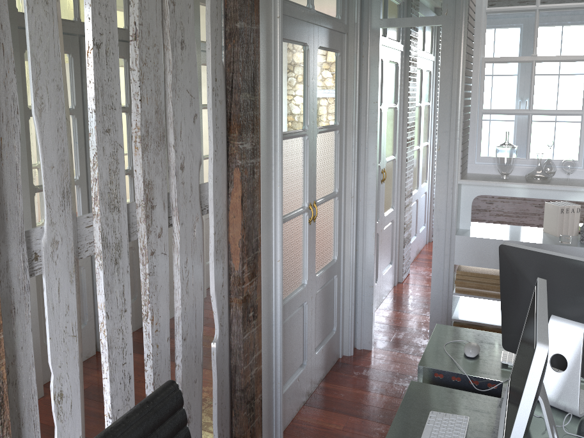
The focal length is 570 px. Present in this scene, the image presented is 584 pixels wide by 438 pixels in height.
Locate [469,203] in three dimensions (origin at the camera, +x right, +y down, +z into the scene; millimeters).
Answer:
(1144, -100, 3647)

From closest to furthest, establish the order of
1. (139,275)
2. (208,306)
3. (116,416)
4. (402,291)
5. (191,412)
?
(116,416) < (191,412) < (139,275) < (208,306) < (402,291)

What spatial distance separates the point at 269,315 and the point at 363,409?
39.3 inches

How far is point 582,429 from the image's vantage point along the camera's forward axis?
5.71 ft

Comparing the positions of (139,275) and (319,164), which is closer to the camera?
(319,164)

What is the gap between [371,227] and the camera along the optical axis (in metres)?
3.74

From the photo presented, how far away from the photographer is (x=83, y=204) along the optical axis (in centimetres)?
360

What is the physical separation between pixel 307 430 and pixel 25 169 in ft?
6.69

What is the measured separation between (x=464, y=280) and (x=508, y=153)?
82cm

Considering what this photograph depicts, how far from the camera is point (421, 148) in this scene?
5.93m

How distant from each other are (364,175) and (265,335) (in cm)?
148

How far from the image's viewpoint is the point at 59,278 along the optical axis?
1468mm

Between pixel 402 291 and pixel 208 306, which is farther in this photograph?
pixel 402 291

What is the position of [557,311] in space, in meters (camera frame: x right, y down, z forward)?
(0.86, 0.30, 1.86)

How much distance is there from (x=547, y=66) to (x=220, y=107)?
2.34 meters

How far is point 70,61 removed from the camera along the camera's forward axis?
3.38 metres

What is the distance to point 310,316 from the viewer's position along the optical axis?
10.6ft

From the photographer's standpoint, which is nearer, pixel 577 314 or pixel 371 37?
pixel 577 314

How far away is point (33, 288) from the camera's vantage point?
318 centimetres

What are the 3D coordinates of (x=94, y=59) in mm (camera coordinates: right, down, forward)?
(-531, -429, 1495)

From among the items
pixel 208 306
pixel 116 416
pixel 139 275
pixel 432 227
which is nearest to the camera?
pixel 116 416

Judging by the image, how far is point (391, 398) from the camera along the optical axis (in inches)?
131

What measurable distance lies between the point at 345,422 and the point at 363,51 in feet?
7.15
